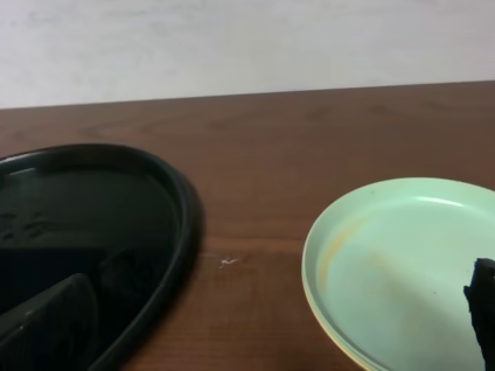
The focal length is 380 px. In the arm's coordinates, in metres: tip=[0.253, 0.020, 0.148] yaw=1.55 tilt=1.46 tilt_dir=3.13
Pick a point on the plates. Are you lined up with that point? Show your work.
Plates: at (403, 266)
Going straight down, the gripper lands: below the picture
Offset right in the picture ≈ 0.089 m
Offset up in the picture ≈ 0.144 m
Picture right, in the arm's axes = (cos(yaw), sin(yaw)) = (cos(1.55), sin(1.55)) = (0.021, 1.000)
Picture up, in the arm's axes = (-sin(yaw), cos(yaw)) = (-1.000, 0.021)
Move = offset right * picture right + offset up * picture up = 0.089 * (0.021, 1.000) + 0.144 * (-1.000, 0.021) = (-0.142, 0.092) m
Target = tip + move = (0.253, 0.020) + (-0.142, 0.092) = (0.111, 0.112) m
Distance to move = sqrt((-0.142)^2 + 0.092^2) = 0.169 m
Lined up (within 0.02 m)? 0.169 >= 0.02, so no
